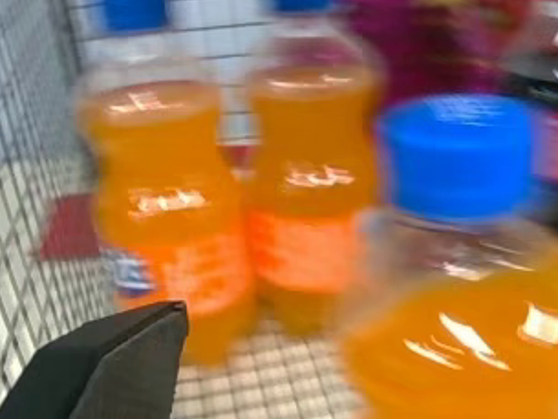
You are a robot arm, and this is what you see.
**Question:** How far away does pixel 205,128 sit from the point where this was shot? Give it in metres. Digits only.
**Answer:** 0.299

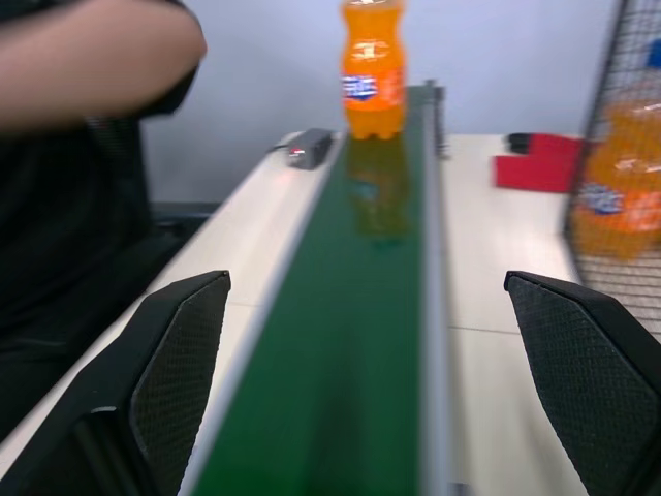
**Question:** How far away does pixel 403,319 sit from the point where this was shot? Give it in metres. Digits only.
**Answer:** 0.195

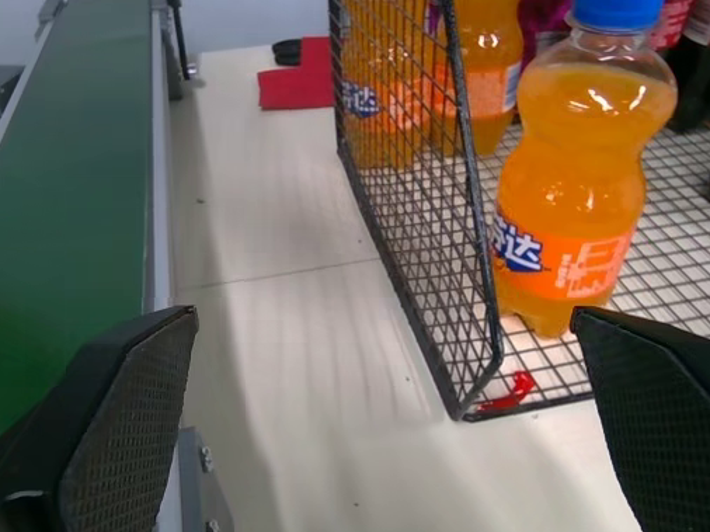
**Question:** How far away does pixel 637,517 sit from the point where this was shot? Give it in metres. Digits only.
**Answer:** 0.083

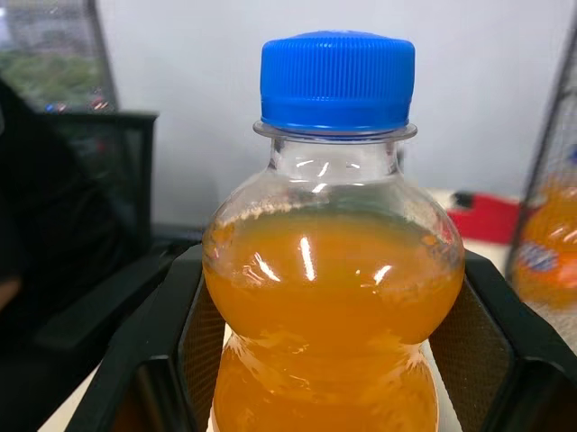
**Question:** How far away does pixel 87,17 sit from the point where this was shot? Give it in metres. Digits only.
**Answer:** 0.996

